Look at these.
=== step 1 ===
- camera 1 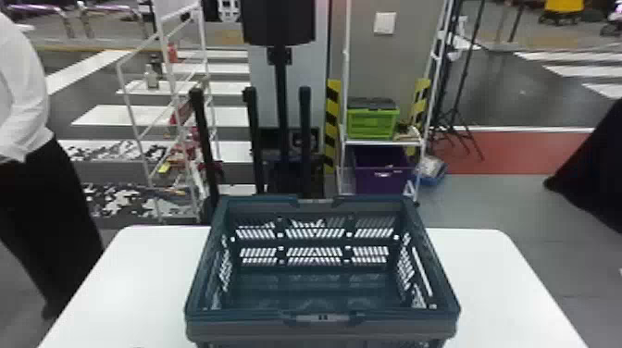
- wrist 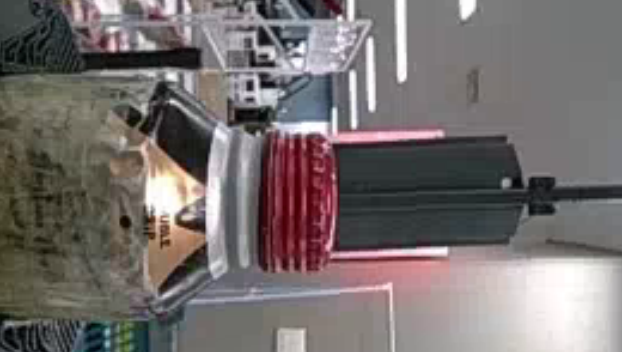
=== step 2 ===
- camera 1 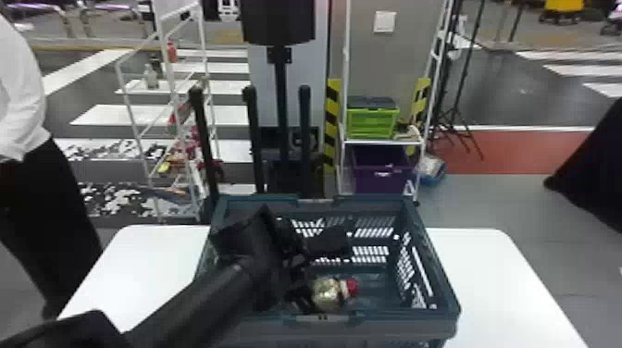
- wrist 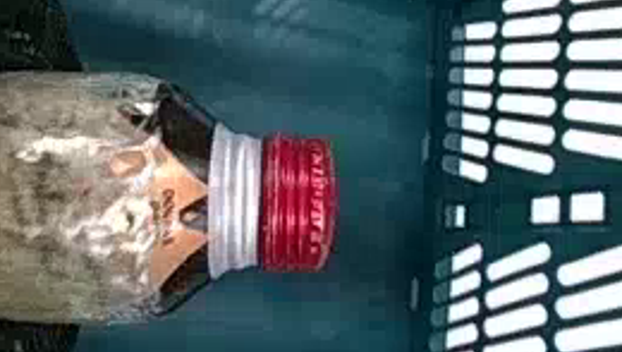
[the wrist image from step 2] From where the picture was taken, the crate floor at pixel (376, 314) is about 1 ft away.
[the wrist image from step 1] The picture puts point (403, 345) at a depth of 8 ft.
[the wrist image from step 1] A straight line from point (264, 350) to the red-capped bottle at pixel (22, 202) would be 7 ft long.
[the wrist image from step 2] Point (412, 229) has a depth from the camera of 1 ft.
